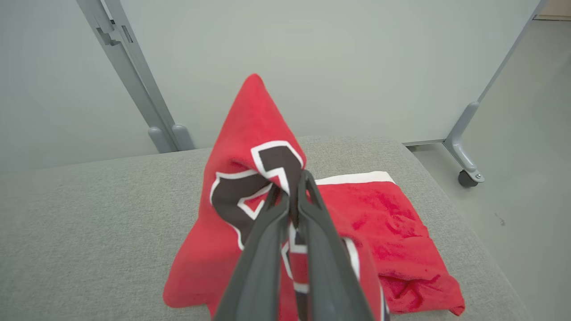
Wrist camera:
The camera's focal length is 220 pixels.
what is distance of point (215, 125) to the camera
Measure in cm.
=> 66 cm
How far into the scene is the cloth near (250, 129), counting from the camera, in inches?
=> 4 in
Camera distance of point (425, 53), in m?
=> 0.58 m
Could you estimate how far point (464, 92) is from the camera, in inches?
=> 27 in
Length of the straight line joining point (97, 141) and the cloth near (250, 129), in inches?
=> 30 in
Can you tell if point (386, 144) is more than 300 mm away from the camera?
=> Yes
